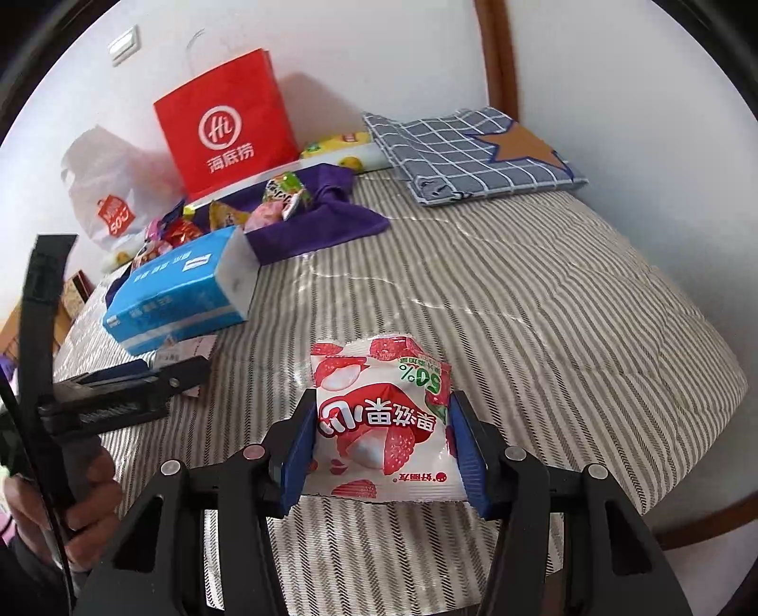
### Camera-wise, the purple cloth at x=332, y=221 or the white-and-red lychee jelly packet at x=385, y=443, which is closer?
The white-and-red lychee jelly packet.

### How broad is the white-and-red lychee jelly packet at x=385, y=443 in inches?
About 1.9 inches.

